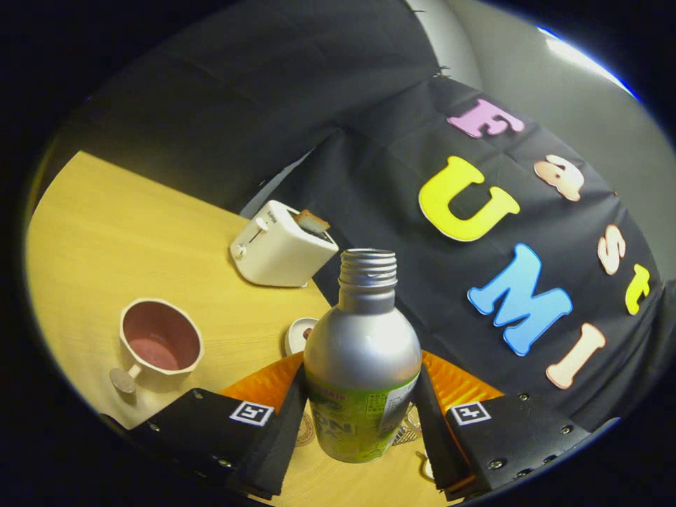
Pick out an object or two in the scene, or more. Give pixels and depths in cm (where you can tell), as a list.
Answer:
- silver aluminium bottle [361,352]: 9.0 cm
- white toaster [281,246]: 44.0 cm
- pink-lined cup [160,343]
- wooden counter [120,225]

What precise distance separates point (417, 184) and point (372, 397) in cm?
78.3

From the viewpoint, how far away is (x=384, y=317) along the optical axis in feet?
0.33

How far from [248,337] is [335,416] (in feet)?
0.92

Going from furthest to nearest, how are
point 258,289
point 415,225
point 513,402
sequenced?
point 415,225 > point 258,289 > point 513,402

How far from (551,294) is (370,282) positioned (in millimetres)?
758

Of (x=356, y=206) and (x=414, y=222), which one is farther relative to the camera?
(x=356, y=206)

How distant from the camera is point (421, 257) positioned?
0.67 m

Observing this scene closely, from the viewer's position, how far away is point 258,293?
456 mm

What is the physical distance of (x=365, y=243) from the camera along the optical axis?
29.77 inches

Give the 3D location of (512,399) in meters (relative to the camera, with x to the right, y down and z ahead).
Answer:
(0.069, 0.068, 0.054)

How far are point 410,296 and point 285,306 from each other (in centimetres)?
37.7

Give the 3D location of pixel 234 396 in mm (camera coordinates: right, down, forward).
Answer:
(-51, 74, 79)

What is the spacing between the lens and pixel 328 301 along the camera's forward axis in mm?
733

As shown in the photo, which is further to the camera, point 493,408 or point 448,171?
point 448,171

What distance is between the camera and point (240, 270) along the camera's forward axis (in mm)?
450

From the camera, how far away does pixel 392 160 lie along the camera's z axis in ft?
2.62

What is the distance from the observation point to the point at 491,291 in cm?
56.2
